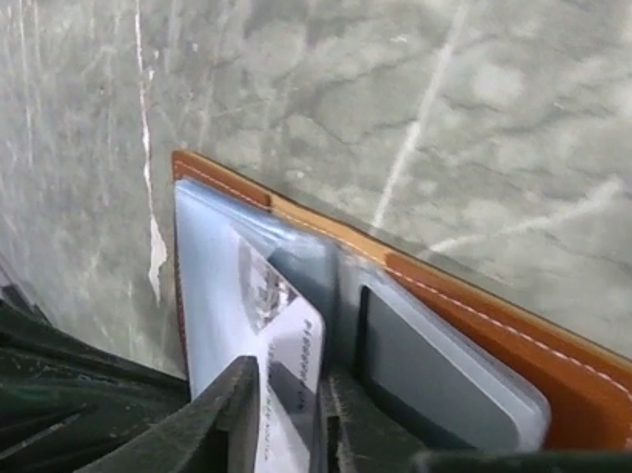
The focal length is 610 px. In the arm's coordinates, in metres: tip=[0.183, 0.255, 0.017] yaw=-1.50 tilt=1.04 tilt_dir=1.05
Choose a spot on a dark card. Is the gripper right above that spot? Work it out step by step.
Dark card: at (426, 369)
Going straight down, the gripper lands at: (301, 363)
Error right in the picture ≈ 0.038 m
Error up in the picture ≈ 0.015 m
Picture right, in the arm's axes = (cos(yaw), sin(yaw)) = (cos(-1.50), sin(-1.50)) = (0.071, -0.997)
Picture up, in the arm's axes = (-sin(yaw), cos(yaw)) = (0.997, 0.071)
Move = error right × picture right + error up × picture up = 0.038 × (0.071, -0.997) + 0.015 × (0.997, 0.071) = (0.018, -0.037) m
Goal = tip + move = (0.183, 0.255) + (0.018, -0.037) = (0.201, 0.218) m
Distance to move = √(0.018² + (-0.037)²) = 0.041 m
Lined up (within 0.02 m)? 0.041 ≥ 0.02, so no
